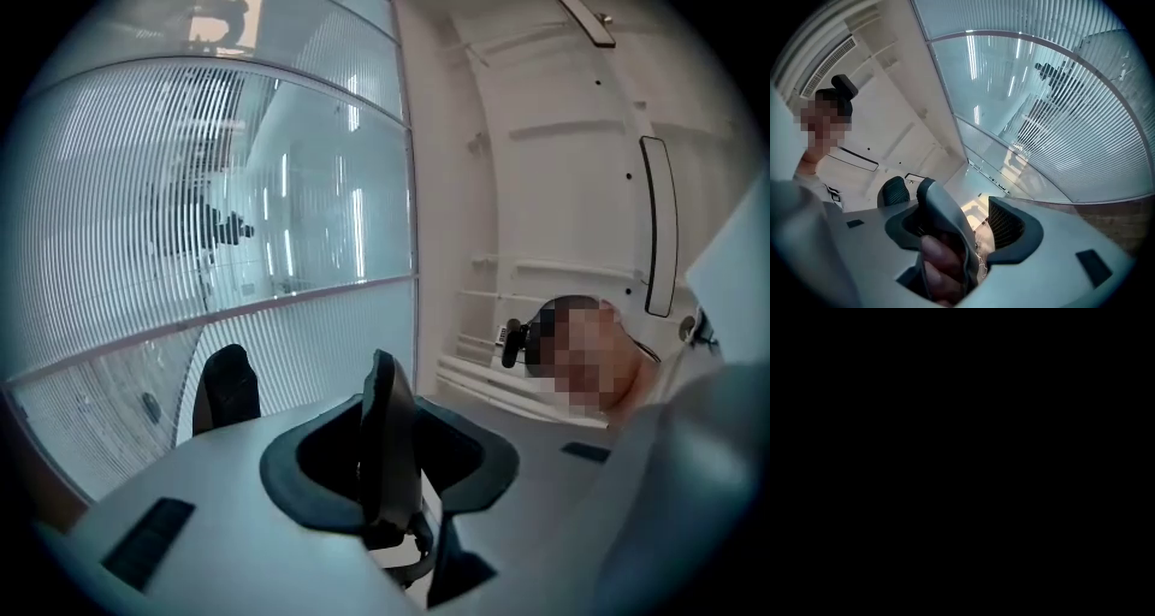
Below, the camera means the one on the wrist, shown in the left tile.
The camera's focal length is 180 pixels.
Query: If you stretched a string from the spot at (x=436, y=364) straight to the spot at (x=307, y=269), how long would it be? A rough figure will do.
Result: 158 cm
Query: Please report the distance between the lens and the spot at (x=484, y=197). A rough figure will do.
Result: 176 cm
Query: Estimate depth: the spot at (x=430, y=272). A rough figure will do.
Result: 146 cm
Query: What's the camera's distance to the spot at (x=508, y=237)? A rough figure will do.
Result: 167 cm
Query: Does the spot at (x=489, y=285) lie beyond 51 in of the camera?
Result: Yes
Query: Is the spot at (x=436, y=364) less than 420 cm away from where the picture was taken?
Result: Yes
